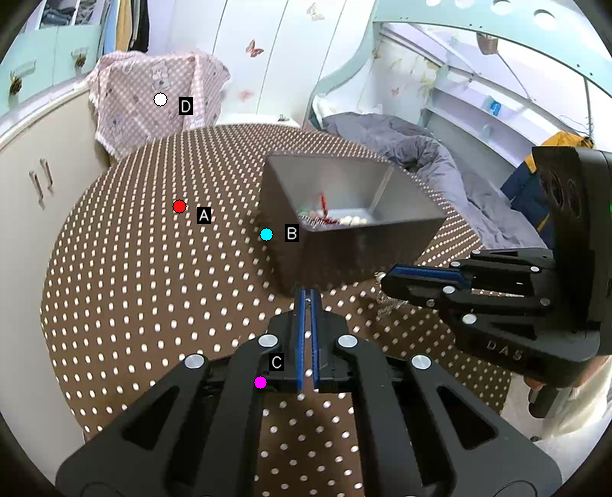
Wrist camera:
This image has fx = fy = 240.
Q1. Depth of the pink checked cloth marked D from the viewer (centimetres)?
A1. 68.2 centimeters

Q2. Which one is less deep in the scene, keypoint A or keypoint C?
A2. keypoint C

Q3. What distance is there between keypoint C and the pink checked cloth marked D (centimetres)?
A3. 101.8 centimeters

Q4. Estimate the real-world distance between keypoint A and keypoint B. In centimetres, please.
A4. 9.3 centimeters

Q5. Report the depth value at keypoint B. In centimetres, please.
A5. 20.3 centimeters

